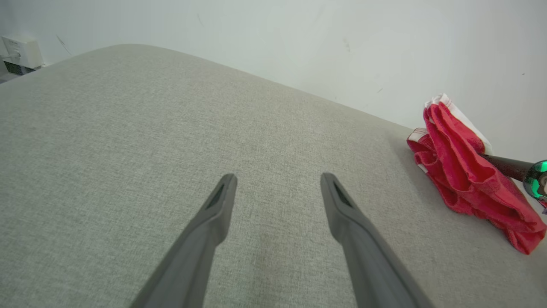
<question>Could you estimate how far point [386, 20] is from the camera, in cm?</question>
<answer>Point [386, 20] sits about 50.5 centimeters away.</answer>
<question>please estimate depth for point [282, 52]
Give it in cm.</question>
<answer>I'd say 57.6 centimeters.</answer>
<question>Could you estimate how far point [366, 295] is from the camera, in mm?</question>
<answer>About 60 millimeters from the camera.</answer>
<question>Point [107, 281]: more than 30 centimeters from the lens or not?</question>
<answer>No.</answer>
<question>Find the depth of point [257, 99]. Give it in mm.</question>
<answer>Approximately 298 millimeters.</answer>
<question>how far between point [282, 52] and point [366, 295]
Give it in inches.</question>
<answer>Somewhere around 23.6 inches.</answer>
